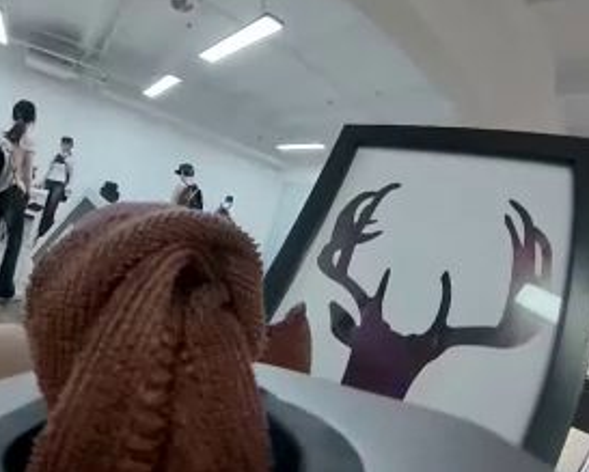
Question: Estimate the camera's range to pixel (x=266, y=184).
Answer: 6.84m

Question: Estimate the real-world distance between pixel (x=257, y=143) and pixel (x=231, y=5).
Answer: 3.55m

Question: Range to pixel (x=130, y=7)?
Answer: 3.08m

